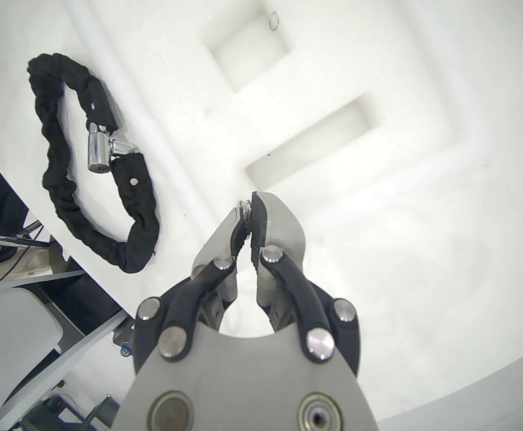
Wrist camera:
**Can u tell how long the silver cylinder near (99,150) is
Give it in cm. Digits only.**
4.6

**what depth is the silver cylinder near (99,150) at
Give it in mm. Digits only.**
180

